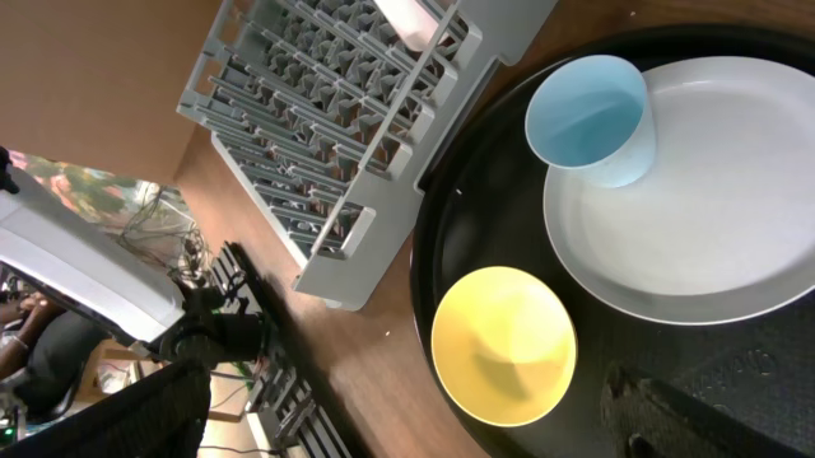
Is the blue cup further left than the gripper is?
no
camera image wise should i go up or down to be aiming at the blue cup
up
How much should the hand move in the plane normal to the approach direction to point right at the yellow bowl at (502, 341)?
right 3.3 inches / down 6.7 inches
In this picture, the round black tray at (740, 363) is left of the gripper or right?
right
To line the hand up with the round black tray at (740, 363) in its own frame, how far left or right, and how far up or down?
right 8.5 inches / down 4.6 inches
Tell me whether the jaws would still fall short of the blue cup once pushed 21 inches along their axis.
no
